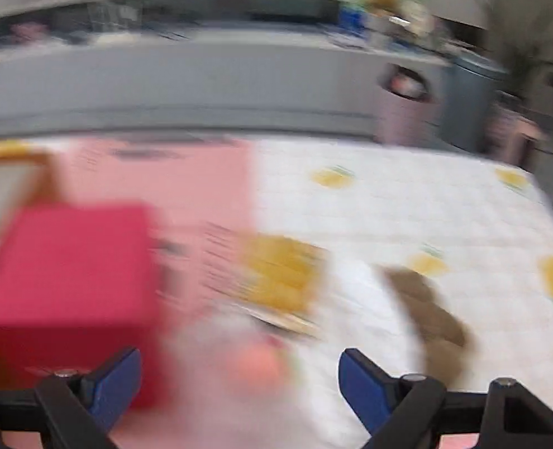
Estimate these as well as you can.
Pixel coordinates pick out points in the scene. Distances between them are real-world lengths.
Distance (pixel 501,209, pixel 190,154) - 470 mm
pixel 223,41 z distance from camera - 1589 mm
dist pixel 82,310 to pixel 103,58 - 1664 mm
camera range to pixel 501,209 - 568 mm
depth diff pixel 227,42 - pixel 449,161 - 928 mm
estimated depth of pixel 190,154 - 599 mm
